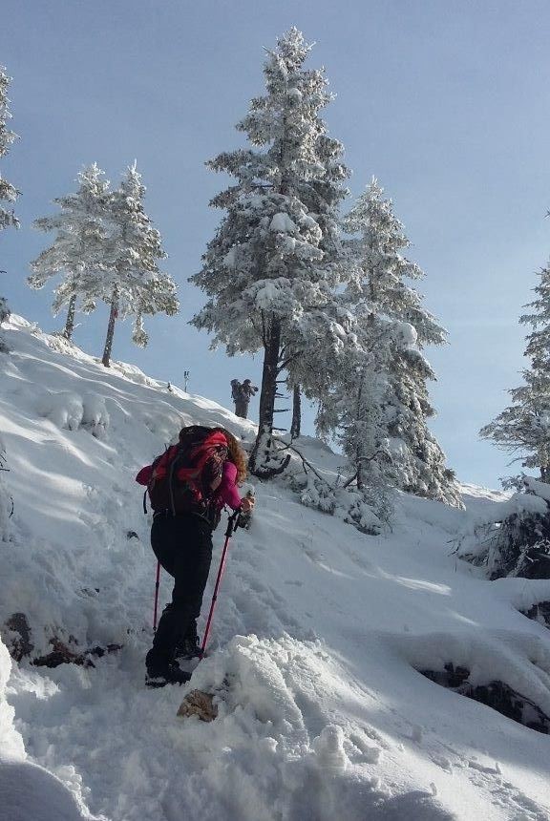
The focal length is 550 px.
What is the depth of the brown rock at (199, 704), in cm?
372.1
